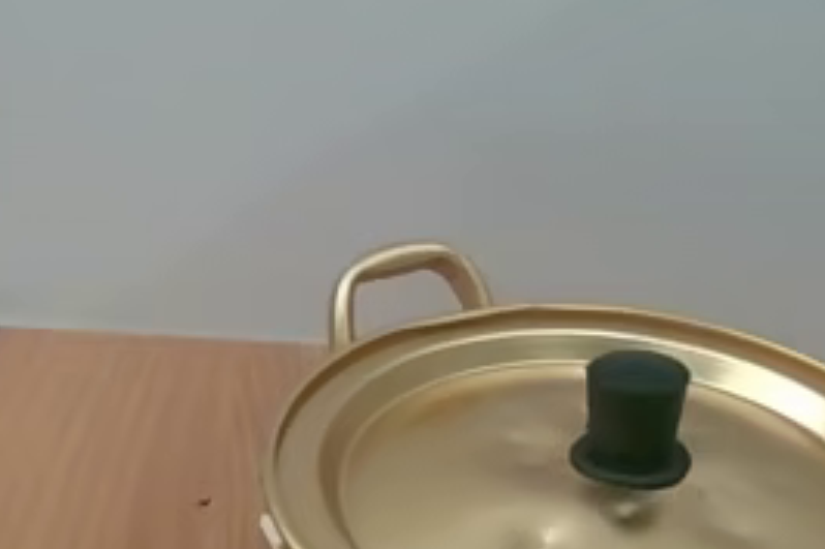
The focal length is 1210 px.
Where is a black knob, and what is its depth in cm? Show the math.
Position in the image: (637, 389)
Endpoints: (631, 352), (631, 488)
Size in the image = 488 - 352 = 136 px
Physical size: about 3.1 cm
Distance = focal length * physical size / size in the image = 1210 * 3.1 / 136 = 27.6 cm
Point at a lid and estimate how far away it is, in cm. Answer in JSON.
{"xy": [615, 513], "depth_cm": 26.8}
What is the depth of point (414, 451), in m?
0.299
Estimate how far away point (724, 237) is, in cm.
47.3
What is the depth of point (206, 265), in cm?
48.1
